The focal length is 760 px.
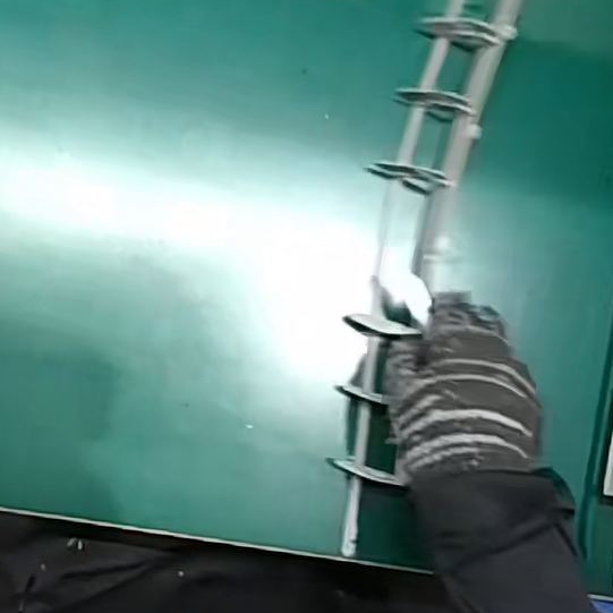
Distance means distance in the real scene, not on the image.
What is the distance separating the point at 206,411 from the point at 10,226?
164 mm

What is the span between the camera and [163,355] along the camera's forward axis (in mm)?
457

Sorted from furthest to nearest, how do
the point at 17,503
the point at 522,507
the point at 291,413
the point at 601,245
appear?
1. the point at 601,245
2. the point at 291,413
3. the point at 17,503
4. the point at 522,507

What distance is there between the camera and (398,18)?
19.32 inches

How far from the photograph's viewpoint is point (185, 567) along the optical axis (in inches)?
18.56

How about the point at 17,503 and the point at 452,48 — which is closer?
the point at 17,503

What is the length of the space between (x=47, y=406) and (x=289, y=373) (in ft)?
0.487

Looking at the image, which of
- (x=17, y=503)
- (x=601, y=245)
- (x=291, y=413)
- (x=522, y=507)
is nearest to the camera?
(x=522, y=507)

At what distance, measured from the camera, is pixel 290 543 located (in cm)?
46.2

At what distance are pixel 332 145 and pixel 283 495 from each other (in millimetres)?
221

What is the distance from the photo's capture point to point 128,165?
0.465m

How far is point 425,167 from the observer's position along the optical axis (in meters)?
0.480

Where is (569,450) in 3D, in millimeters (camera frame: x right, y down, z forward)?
(172, 96, 514)

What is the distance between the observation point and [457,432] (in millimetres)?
400

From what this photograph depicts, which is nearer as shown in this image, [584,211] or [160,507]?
[160,507]

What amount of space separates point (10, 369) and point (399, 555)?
257 millimetres

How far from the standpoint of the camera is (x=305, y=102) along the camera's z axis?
0.485 metres

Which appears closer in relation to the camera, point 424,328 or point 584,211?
point 424,328

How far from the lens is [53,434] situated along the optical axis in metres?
0.437

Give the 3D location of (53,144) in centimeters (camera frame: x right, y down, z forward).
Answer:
(-15.5, -9.9, 45.6)

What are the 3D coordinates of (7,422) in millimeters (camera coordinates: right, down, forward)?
(-178, 69, 433)

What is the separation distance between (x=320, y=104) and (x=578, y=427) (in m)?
0.270

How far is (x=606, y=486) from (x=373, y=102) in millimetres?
285
